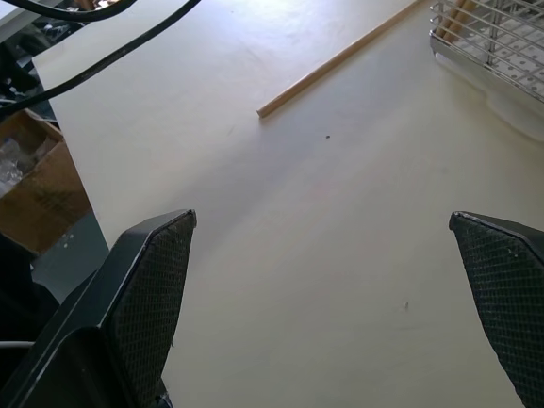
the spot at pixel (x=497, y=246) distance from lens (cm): 8.3
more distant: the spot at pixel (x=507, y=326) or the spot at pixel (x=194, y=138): spot at pixel (x=194, y=138)
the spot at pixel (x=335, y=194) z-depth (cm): 26.7
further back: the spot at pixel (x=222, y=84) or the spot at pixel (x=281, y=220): spot at pixel (x=222, y=84)
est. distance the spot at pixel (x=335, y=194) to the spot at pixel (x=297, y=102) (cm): 11.9
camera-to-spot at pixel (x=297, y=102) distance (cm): 34.5
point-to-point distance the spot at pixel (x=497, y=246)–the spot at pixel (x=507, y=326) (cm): 1.7
